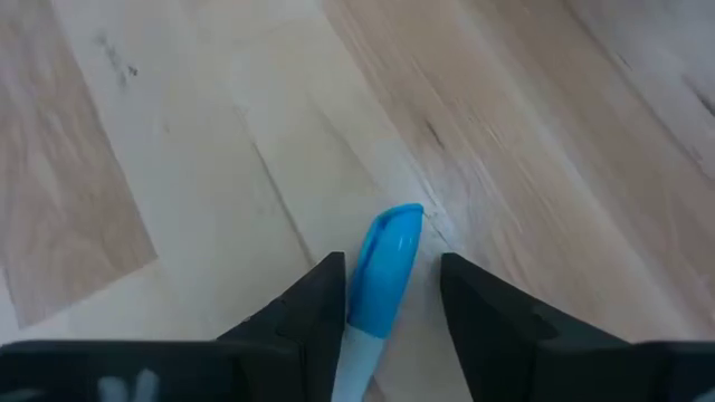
Question: distance from camera to the blue-capped marker located at 383,268? Measure in centimetres. No need to be exact.
Answer: Approximately 9 cm

Question: Is the spot at 531,317 more than 3 cm from where the picture was taken?
Answer: Yes

Question: Between the spot at 342,304 and the spot at 164,89, which is at greater depth?
Answer: The spot at 164,89

Question: Would you say the spot at 587,280 sits under 8 cm away from the camera?
Answer: No

Question: How far back from the lens is the spot at 656,75? Measure in centimetres. No need to be exact.
Answer: Approximately 11 cm

Question: Does the gap between the lens and the spot at 647,115 exceed 20 cm?
Answer: No

